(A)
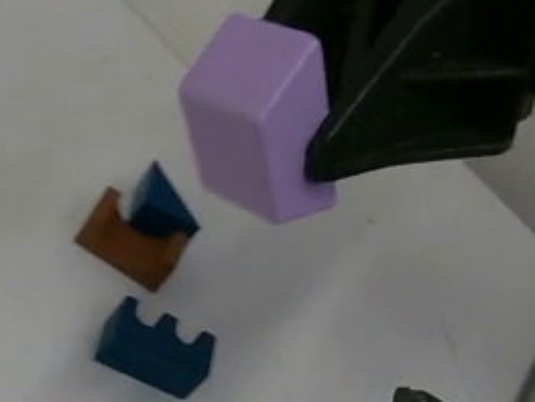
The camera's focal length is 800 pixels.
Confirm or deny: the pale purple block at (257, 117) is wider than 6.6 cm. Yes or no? no
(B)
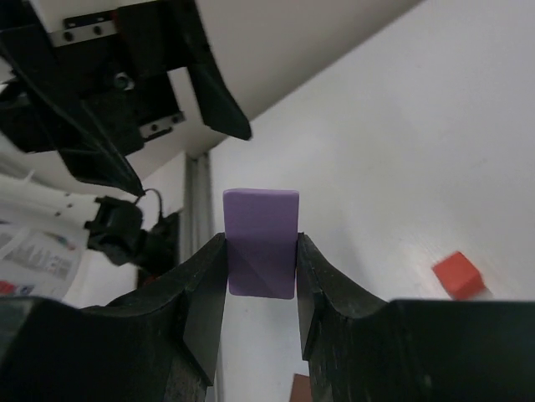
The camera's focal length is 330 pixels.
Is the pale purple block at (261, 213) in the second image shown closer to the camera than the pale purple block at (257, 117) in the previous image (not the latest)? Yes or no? yes
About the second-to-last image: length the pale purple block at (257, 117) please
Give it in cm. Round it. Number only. 5
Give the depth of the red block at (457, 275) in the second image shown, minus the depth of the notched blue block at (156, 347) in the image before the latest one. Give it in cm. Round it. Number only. -14
